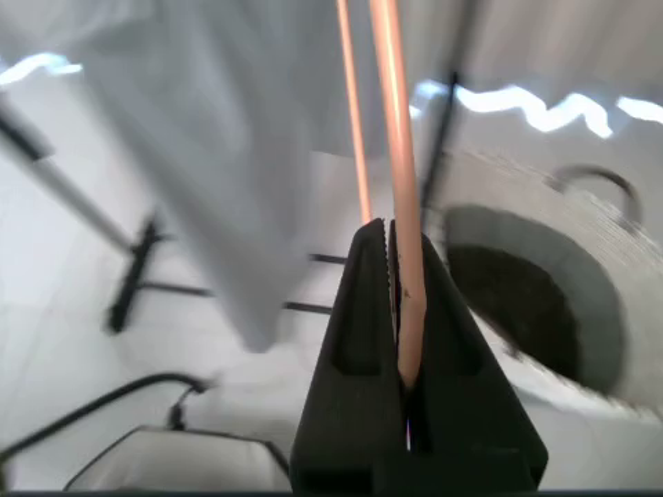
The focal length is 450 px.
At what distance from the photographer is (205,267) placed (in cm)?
63.5

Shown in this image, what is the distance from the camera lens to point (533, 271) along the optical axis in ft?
3.33

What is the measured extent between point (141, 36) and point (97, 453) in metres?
1.03

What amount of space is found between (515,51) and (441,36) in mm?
247

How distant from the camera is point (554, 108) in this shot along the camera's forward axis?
1.44 m

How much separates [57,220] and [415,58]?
113.3 centimetres

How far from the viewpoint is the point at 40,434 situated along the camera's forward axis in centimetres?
108.3

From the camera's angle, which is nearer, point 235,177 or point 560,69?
point 235,177

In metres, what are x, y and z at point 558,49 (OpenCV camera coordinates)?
(0.664, -0.583, 1.264)

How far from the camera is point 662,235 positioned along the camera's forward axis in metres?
1.26

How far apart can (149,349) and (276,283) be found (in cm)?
49.0

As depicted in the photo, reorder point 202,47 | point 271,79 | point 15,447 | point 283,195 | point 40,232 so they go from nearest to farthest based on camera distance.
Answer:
point 202,47
point 271,79
point 283,195
point 15,447
point 40,232

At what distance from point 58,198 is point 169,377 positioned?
655 mm

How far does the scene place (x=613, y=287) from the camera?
2.712 feet

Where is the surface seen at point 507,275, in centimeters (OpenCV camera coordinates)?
(42.0, 6.4, 104.2)

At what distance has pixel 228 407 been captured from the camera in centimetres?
109.2

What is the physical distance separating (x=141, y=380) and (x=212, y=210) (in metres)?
0.74

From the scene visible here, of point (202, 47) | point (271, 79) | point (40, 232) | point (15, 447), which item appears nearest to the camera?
point (202, 47)

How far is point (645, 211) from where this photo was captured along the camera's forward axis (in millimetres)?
1293

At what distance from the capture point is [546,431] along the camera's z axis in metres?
1.02

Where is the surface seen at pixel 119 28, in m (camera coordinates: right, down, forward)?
(-0.164, -0.171, 0.351)

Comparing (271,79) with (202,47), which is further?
(271,79)
